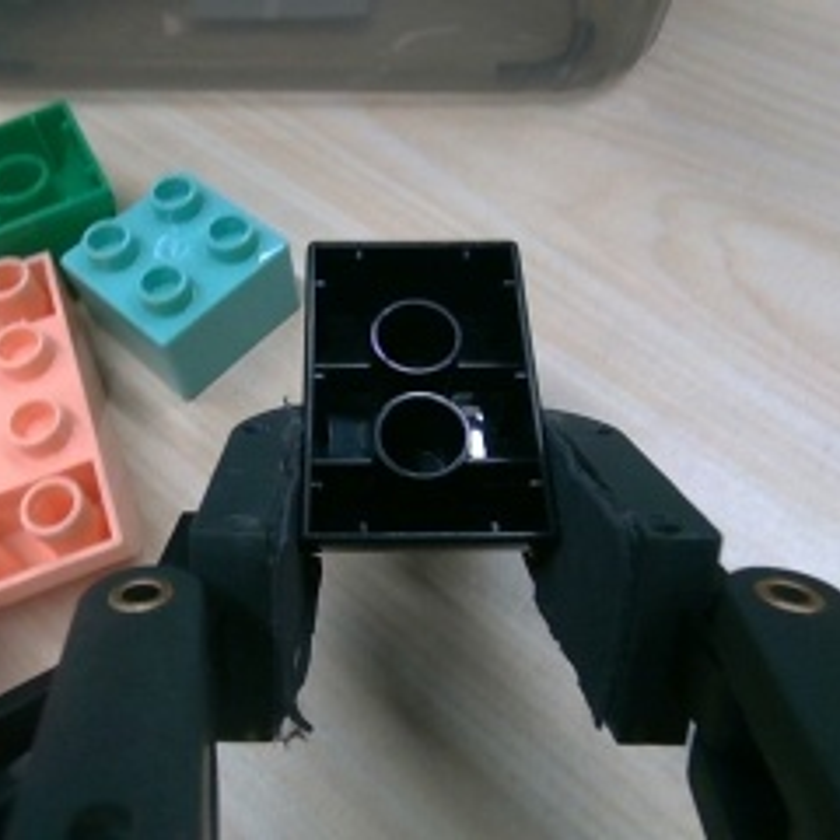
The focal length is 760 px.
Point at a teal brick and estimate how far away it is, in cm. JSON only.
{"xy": [180, 271], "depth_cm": 13.5}
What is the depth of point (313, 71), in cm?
19.6
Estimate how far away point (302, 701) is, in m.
0.118
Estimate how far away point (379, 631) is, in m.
0.123
